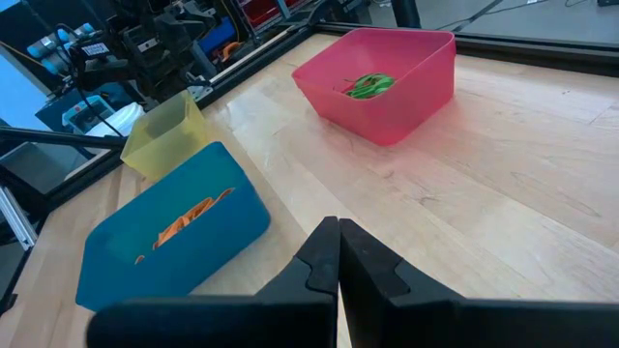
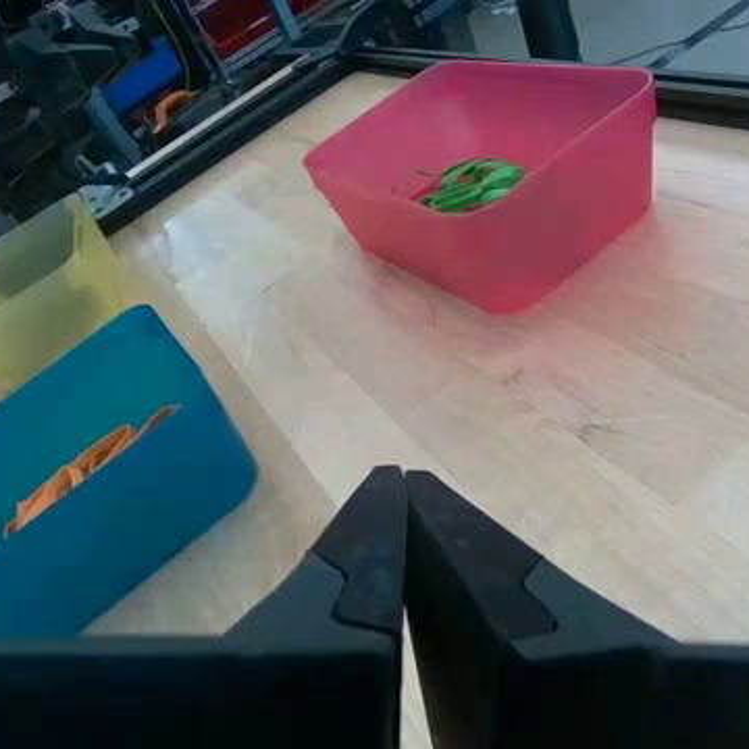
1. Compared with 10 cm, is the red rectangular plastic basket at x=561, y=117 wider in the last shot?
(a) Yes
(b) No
(a)
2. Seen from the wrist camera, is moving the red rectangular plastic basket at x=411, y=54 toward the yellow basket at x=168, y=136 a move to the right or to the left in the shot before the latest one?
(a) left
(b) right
(a)
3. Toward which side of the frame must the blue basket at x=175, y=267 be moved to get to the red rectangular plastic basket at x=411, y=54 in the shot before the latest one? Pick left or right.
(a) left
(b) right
(b)
